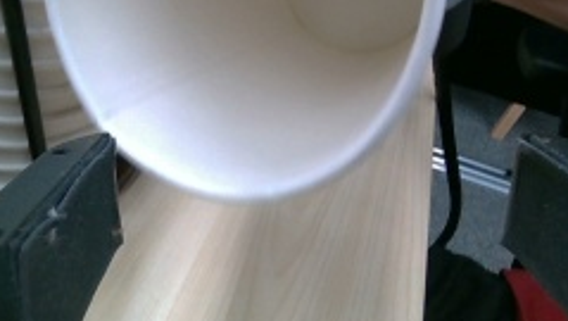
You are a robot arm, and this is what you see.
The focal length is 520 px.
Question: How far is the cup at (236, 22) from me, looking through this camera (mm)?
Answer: Somewhere near 158 mm.

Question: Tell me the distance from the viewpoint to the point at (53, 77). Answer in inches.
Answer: Its depth is about 7.5 in.

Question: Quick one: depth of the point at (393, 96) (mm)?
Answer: 88 mm.

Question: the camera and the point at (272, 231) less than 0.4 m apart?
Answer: yep

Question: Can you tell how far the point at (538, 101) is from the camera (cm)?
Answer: Roughly 147.7 cm.

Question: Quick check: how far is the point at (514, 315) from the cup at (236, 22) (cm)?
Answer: Roughly 26.0 cm.

